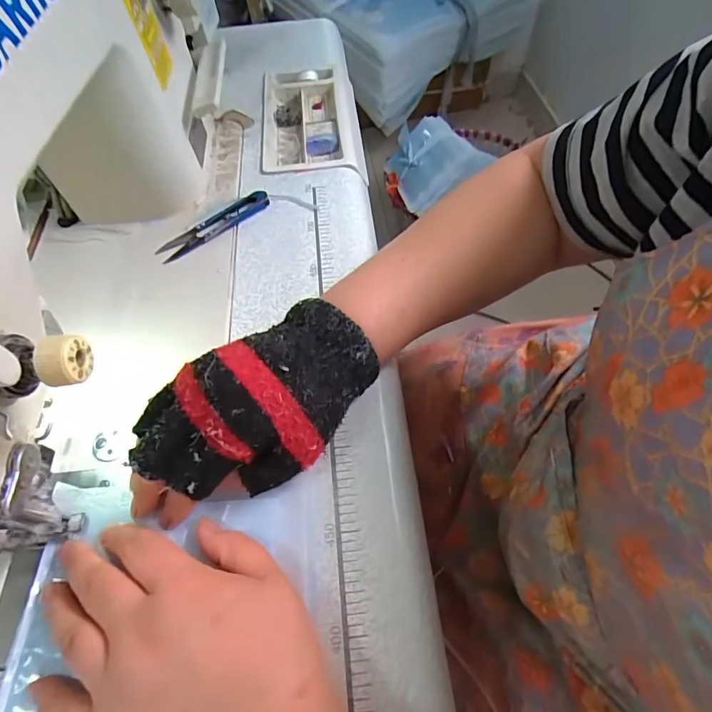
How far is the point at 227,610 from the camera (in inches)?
7.55

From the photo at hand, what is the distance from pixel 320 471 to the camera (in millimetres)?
266

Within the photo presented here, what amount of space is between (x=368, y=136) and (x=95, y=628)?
160.0 cm

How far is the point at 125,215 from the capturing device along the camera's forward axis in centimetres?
38.4

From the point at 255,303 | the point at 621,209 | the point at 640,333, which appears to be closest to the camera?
the point at 640,333

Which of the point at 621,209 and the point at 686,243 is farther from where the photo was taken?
the point at 621,209

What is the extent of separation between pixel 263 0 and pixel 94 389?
158.0cm

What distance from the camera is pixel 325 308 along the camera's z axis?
26.2cm

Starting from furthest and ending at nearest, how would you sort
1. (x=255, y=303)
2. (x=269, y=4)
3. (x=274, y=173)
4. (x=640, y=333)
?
(x=269, y=4), (x=274, y=173), (x=255, y=303), (x=640, y=333)

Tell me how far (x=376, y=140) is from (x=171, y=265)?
1.356m

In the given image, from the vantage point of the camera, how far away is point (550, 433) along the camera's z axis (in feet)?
1.267

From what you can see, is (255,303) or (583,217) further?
(255,303)

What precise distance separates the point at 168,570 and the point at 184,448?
0.056m

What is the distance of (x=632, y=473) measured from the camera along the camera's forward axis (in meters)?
0.220

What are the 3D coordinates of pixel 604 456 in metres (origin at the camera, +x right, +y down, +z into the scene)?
(0.141, 0.057, 0.249)

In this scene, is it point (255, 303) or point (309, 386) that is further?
point (255, 303)

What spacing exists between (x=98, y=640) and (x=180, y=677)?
0.047m

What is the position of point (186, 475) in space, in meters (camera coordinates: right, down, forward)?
(-0.085, 0.060, 0.221)

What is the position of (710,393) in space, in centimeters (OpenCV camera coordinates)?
(14.6, 1.5, 18.1)

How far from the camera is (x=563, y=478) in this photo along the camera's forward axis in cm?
33.4

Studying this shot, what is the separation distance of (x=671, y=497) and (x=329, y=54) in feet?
2.092

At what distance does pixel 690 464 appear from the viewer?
0.182 meters

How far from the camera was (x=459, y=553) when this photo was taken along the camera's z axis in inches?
17.44
